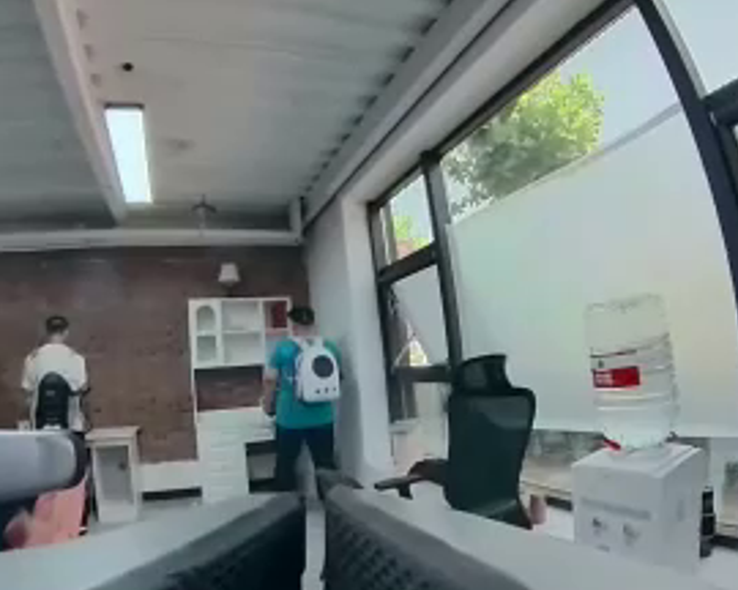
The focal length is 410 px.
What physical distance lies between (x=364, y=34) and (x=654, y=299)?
2092 millimetres

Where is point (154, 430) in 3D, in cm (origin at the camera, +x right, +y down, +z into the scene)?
(-227.0, 148.6, 395.4)

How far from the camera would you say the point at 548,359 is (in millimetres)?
2371

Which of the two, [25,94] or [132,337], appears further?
[132,337]

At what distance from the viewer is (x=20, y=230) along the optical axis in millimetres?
3614

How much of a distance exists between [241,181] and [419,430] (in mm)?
2925

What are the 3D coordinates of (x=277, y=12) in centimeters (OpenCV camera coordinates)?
(-45.8, -155.6, 195.6)

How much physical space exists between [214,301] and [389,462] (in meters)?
2.54

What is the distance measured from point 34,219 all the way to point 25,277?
681mm

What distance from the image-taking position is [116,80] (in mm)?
2158

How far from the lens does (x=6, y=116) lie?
84.61 inches

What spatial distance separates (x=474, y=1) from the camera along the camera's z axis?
191.2 cm

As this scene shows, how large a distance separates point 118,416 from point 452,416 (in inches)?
139.52

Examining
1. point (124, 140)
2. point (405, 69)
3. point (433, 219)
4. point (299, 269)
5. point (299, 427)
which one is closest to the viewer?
point (124, 140)

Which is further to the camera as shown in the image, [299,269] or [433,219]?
[299,269]

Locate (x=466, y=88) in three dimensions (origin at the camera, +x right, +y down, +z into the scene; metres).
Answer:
(0.627, -1.267, 2.413)

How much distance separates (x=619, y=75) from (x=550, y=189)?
709 mm

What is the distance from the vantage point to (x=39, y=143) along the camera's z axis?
257.2 cm

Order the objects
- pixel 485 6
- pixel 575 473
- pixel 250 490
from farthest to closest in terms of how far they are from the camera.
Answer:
pixel 250 490, pixel 485 6, pixel 575 473

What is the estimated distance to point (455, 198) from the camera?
3.09 m

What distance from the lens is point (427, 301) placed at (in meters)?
3.58

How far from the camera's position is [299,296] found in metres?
4.94

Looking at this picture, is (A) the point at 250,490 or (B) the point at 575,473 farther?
(A) the point at 250,490
